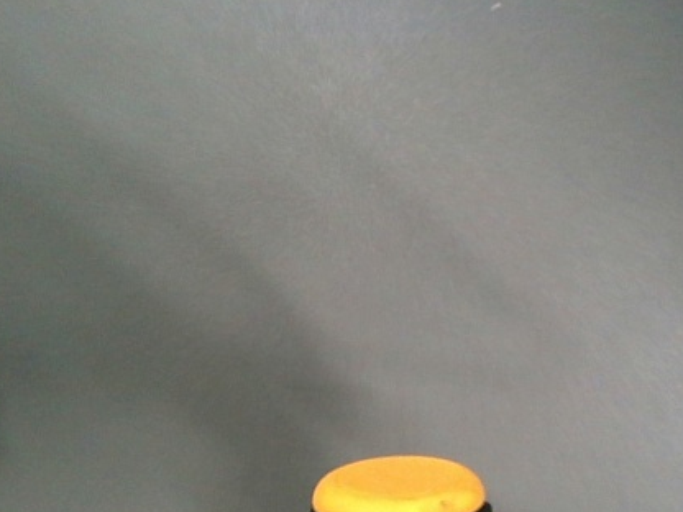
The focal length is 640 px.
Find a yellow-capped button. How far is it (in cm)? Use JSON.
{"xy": [398, 494], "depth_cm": 13.8}
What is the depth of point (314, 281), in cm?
22.6
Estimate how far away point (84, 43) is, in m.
0.215
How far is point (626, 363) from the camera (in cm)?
23.2
